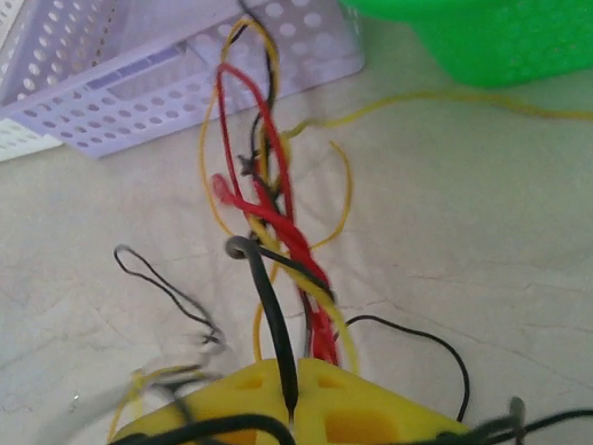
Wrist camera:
Prompt: Of the two, the spot at (204, 431) and the spot at (575, 311), which is closest to the camera?
Response: It's the spot at (204, 431).

Prompt: camera to the spot at (335, 37) distance pls
I need it in mm.
Response: It's roughly 248 mm from the lens.

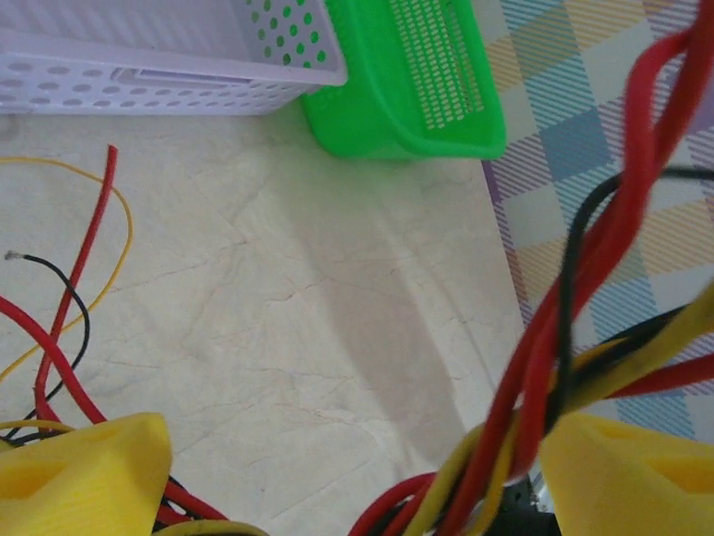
Prompt: Of the two, the spot at (391, 214) and the spot at (257, 57), which is closest to the camera?
Response: It's the spot at (257, 57).

Prompt: camera to the spot at (78, 192) distance pls
I need it in mm.
Response: It's roughly 242 mm from the lens.

